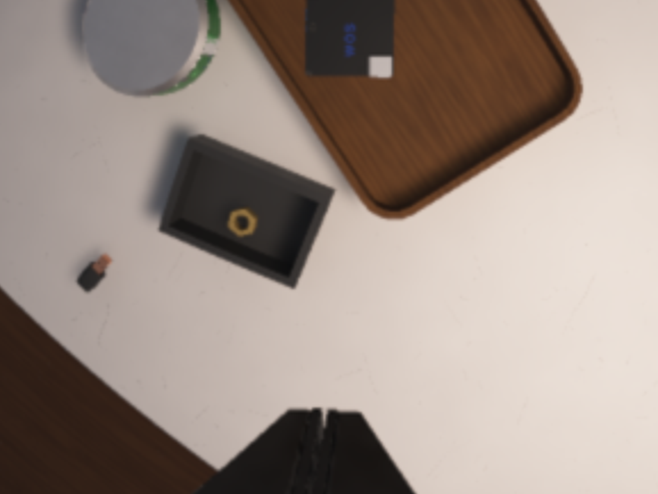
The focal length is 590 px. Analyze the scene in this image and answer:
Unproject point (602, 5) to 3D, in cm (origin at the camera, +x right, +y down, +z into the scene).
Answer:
(16.9, -15.1, 32.3)

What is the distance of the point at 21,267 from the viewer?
41.5 cm

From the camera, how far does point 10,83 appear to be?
37.7 centimetres

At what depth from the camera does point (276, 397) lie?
1.375 ft

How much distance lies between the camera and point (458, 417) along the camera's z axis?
40.9cm

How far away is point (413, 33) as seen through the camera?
0.34 meters

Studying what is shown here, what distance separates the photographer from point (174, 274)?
40.1 centimetres

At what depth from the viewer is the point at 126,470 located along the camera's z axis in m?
1.42

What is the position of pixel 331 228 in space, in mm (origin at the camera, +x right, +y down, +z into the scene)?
(1, -12, 381)

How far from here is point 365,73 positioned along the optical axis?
348 millimetres

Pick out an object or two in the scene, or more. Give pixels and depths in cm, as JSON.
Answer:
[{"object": "card", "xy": [349, 7], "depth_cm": 33.8}, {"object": "plug", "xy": [94, 274], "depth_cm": 39.7}, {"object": "tray", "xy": [233, 190], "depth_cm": 37.8}, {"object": "can", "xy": [151, 28], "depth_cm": 32.3}]
